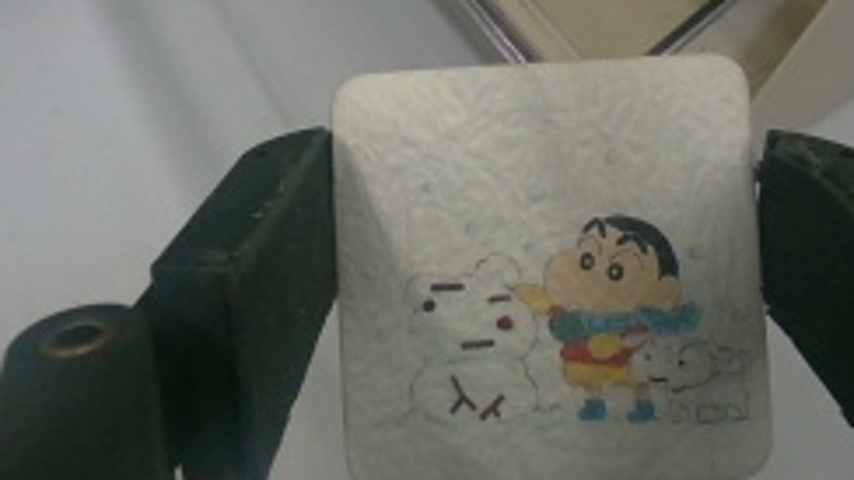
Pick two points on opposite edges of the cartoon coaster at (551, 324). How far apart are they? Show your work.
Real size ~ 4.7 cm
Opposite edges: (342, 287), (758, 265)
Size in pixels = sqrt((758 - 342)**2 + (287 - 265)**2) = 417 px
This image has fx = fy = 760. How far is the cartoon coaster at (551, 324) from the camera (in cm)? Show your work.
Depth = focal length * real size / size in pixels = 760 * 4.7 / 417 = 8.6 cm
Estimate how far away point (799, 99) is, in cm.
20.4
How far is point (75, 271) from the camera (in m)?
0.201
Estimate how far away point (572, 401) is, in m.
0.081
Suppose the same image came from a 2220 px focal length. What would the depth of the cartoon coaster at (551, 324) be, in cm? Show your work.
Depth = focal length * real size / size in pixels = 2220 * 4.7 / 417 = 25.0 cm
